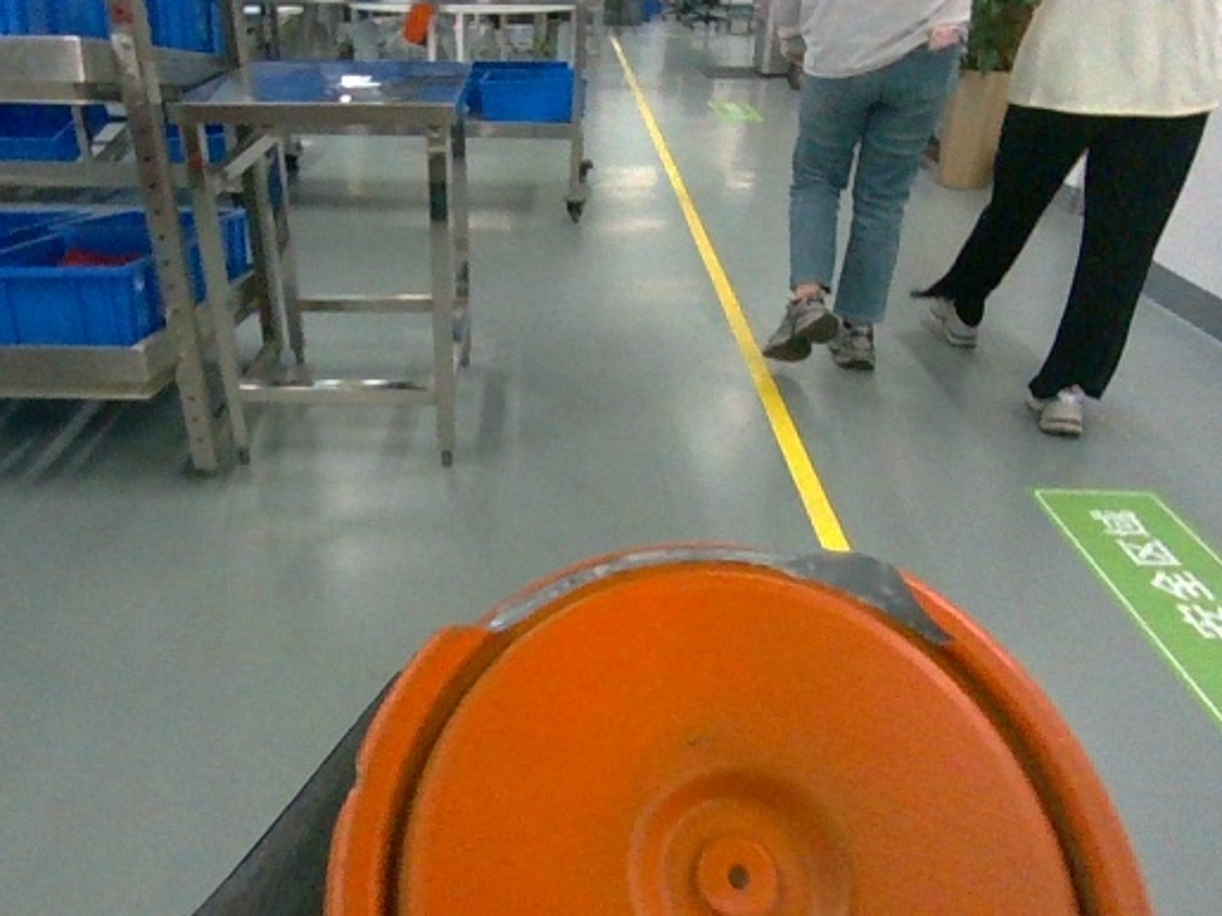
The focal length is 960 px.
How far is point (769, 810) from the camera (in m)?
0.069
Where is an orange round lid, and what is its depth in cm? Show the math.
Location: (698, 793)
Edges: (357, 793), (1040, 793)
Span in pixels = 1040 − 357 = 683 px
Real span ≈ 4.8 cm
Distance from the camera = focal length × real span / span in pixels = 960 × 4.8 / 683 = 6.7 cm
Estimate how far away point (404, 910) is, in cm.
6.7
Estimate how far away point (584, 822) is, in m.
0.070
